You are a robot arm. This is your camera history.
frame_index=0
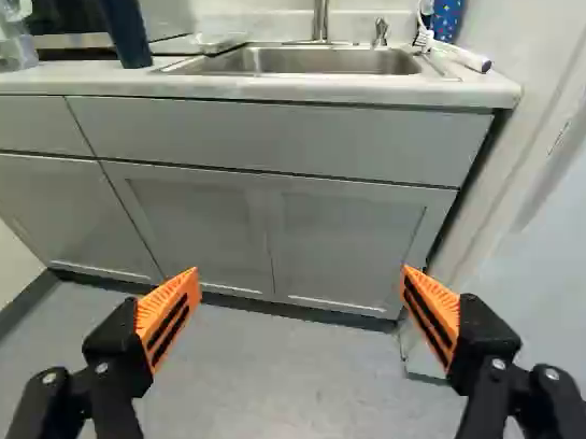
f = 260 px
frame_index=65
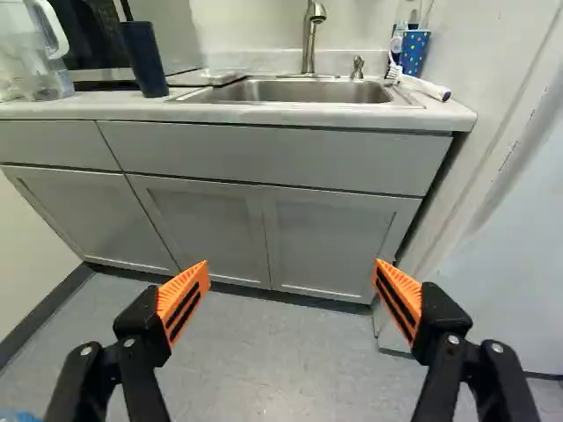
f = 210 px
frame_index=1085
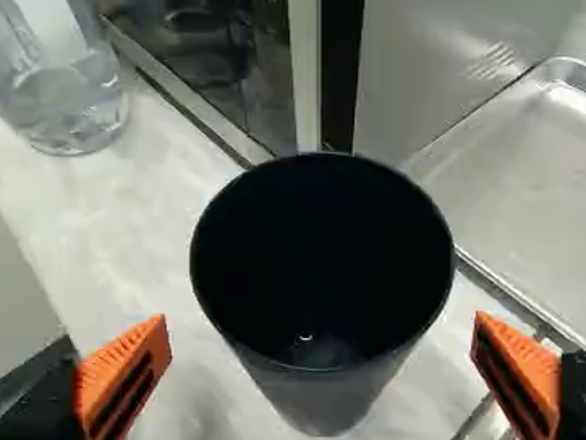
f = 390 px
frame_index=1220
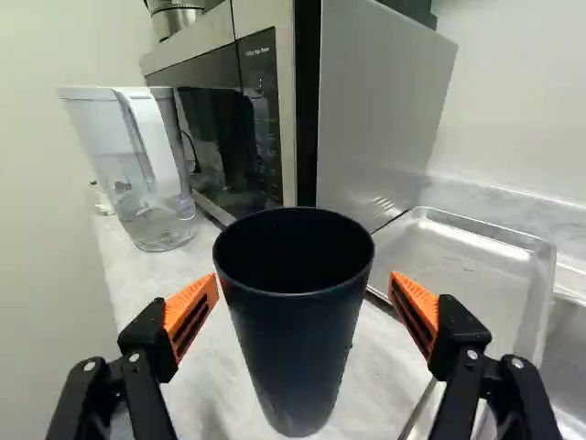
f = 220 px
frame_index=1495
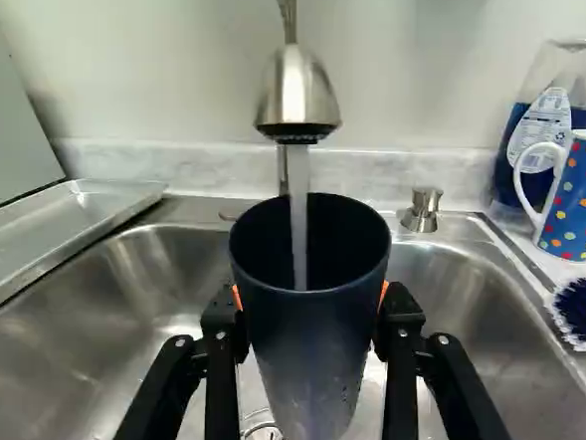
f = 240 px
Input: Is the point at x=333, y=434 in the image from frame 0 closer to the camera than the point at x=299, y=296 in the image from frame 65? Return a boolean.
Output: true
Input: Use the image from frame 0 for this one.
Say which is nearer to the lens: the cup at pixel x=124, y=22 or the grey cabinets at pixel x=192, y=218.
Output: cup
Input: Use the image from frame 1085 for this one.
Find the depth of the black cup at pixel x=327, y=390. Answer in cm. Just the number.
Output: 11.7
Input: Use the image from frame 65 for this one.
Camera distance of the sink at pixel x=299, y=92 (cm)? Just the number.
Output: 84.7
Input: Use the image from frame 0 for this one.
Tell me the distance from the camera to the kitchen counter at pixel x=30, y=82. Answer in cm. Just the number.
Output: 57.4
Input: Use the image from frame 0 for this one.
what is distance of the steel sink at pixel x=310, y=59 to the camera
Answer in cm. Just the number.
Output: 84.7
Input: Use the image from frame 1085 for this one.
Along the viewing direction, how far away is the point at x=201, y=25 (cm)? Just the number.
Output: 28.4
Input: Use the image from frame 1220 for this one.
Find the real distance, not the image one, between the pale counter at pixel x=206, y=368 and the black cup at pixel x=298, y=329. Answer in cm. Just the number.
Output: 18.8
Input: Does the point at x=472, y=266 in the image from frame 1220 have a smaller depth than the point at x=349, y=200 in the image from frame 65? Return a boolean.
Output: true
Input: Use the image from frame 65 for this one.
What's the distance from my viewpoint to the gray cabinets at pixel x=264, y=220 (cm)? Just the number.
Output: 69.8
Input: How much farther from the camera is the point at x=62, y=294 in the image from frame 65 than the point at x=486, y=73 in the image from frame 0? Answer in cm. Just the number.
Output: 52.6
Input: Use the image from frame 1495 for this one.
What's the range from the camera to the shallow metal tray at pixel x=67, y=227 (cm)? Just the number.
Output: 39.3
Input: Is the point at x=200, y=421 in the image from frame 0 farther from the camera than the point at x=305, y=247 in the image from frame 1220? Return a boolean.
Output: true
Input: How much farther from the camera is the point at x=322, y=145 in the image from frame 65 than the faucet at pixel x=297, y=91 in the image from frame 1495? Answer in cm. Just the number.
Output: 37.7
